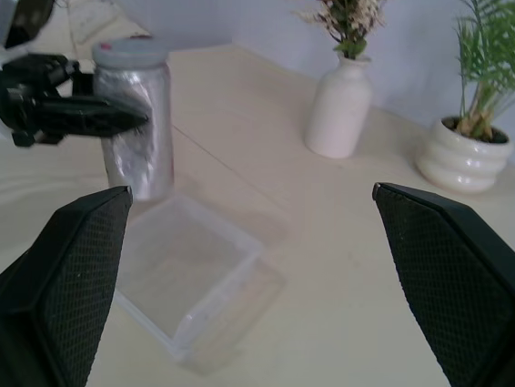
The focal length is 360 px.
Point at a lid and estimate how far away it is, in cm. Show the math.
Position in the image: (121, 54)
Edges: (93, 55), (166, 51)
Size in pixels = sqrt((166 - 93)**2 + (55 - 51)**2) = 73 px
True size ~ 5.1 cm
Depth = focal length * true size / size in pixels = 360 * 5.1 / 73 = 25.2 cm
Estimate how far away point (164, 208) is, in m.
0.37
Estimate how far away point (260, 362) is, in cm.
25.3
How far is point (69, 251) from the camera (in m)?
0.07
